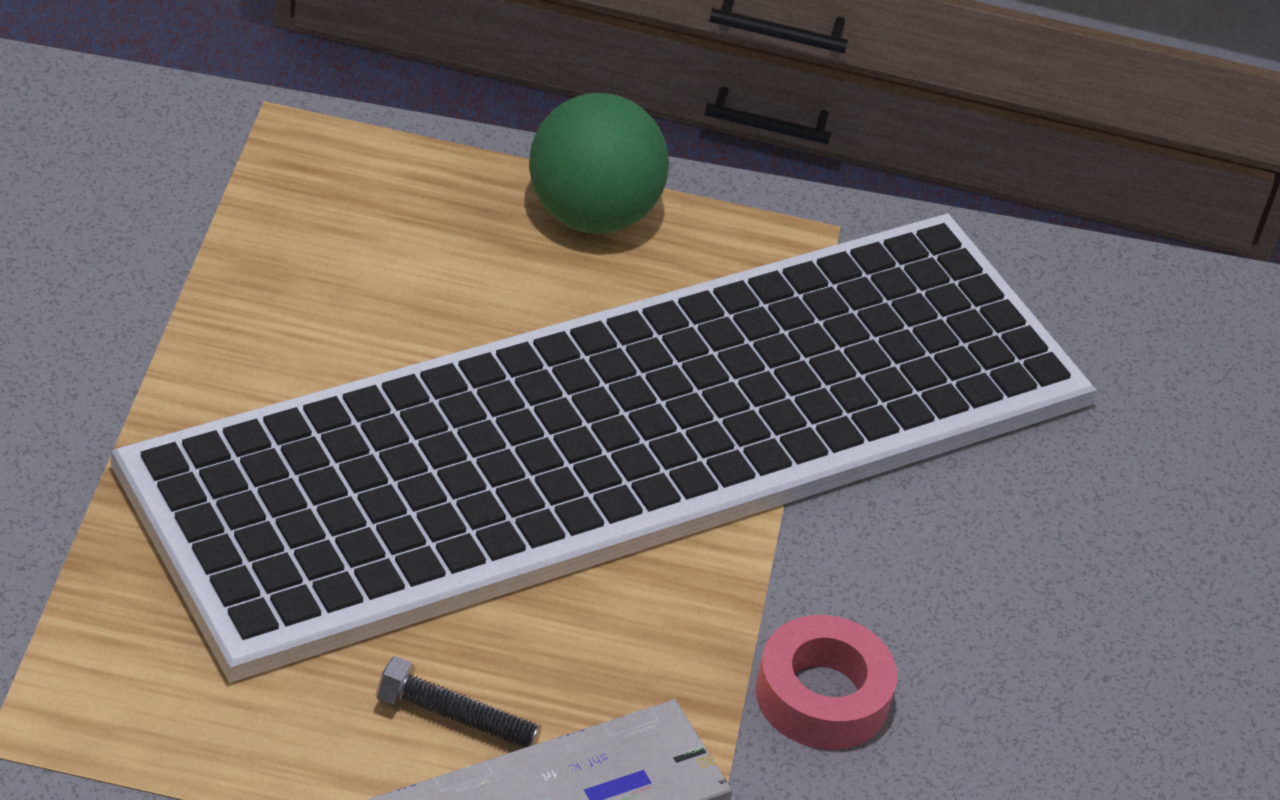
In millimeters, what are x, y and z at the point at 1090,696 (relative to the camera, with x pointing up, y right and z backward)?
(-127, 192, -1289)

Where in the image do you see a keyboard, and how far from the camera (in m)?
(587, 441), 1.332 m

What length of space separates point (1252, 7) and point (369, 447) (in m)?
1.36

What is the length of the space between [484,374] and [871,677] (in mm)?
230

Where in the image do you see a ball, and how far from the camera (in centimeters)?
(599, 163), 140.5 centimeters

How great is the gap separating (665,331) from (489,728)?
24.6 centimetres

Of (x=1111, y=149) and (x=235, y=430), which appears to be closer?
(x=235, y=430)

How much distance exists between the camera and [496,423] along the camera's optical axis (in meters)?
1.34

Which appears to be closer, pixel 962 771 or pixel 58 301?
pixel 962 771

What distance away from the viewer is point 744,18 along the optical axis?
7.578 ft

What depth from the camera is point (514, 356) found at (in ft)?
4.47

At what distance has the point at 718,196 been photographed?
4.871 feet

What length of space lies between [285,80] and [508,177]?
1.15 metres

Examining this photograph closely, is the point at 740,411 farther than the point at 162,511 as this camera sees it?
Yes

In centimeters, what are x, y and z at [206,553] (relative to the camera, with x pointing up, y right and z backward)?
(-6.4, -18.1, -125.8)

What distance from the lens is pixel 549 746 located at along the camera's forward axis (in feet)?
3.89

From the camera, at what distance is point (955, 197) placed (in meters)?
2.59

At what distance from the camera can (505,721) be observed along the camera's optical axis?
1220 millimetres

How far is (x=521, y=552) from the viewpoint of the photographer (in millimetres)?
1285
